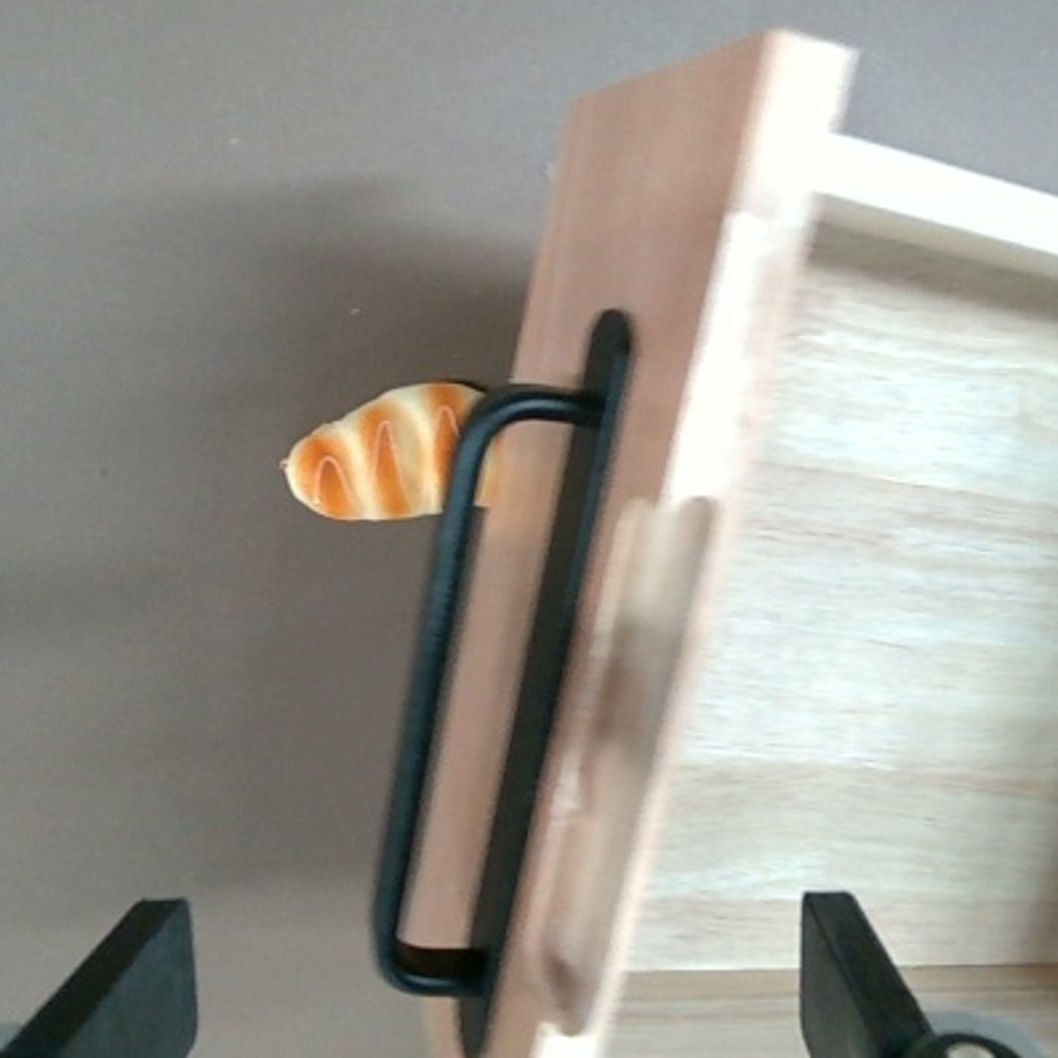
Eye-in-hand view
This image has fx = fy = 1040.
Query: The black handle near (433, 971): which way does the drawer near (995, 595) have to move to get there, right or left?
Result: Left.
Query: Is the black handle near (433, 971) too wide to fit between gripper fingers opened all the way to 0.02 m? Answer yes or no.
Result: Yes.
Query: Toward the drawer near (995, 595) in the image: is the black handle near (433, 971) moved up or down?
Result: Up.
